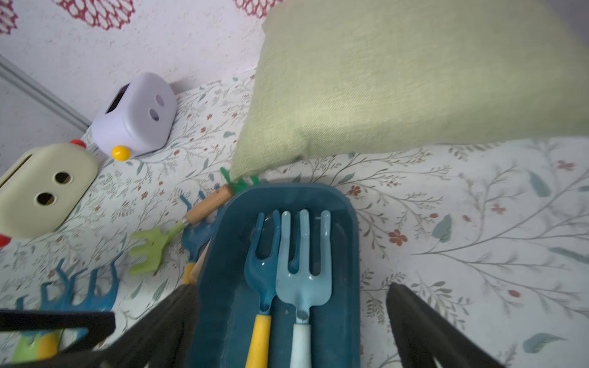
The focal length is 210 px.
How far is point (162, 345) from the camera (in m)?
0.079
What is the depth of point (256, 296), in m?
0.250
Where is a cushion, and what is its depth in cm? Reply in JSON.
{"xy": [379, 75], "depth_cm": 22.1}
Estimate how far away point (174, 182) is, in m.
0.417
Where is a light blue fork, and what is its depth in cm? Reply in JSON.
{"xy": [303, 289], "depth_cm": 22.6}
